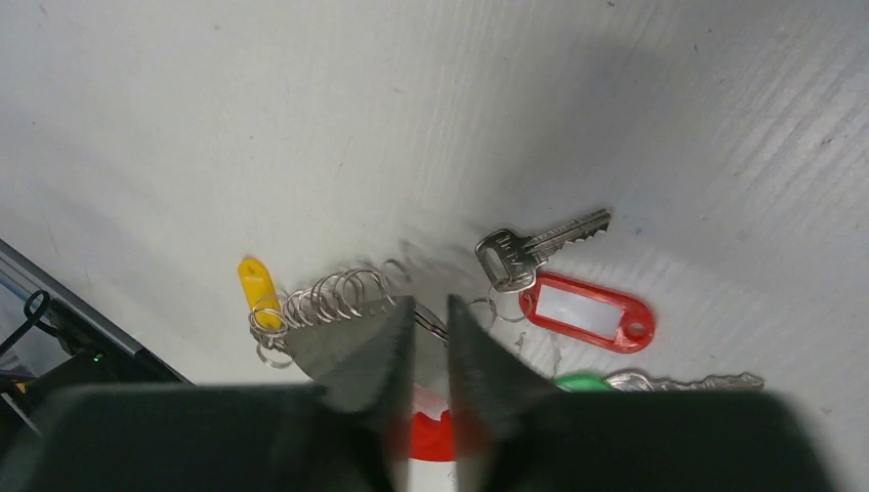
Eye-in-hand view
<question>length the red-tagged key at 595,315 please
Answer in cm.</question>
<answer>I'd say 4.8 cm.</answer>
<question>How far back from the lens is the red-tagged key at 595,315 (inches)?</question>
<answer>Its depth is about 6.4 in.</answer>
